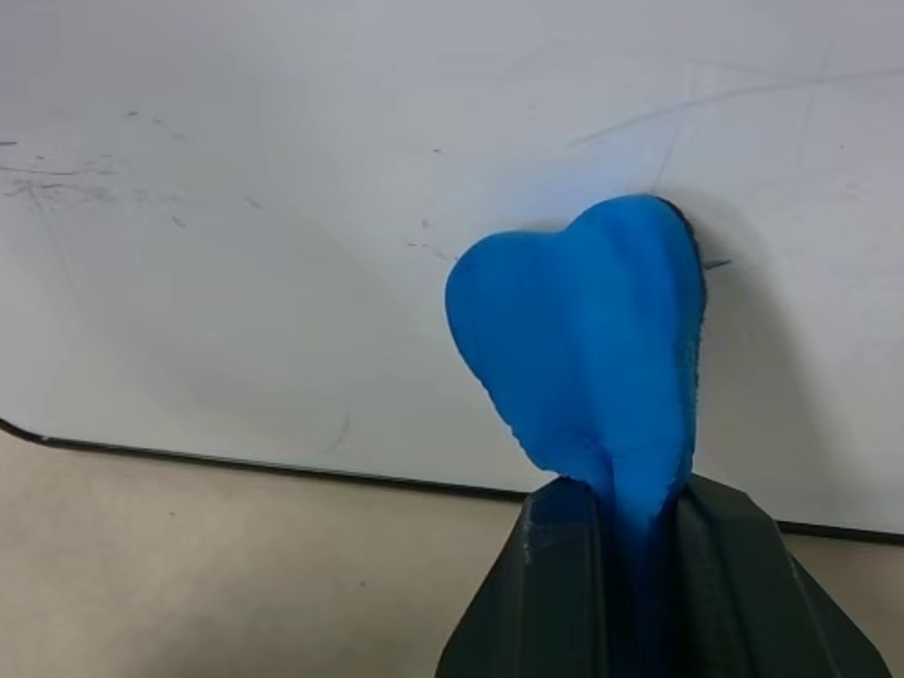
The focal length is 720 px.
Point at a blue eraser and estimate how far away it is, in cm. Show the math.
Location: (576, 319)
Edge pixels: (557, 233), (677, 636)
Size in the image = sqrt((677 - 557)^2 + (636 - 233)^2) = 420 px
True size ≈ 5.1 cm
Distance = focal length * true size / size in the image = 720 * 5.1 / 420 = 8.7 cm
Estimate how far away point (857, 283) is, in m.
0.11
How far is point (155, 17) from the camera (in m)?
0.09
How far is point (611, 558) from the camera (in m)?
0.09
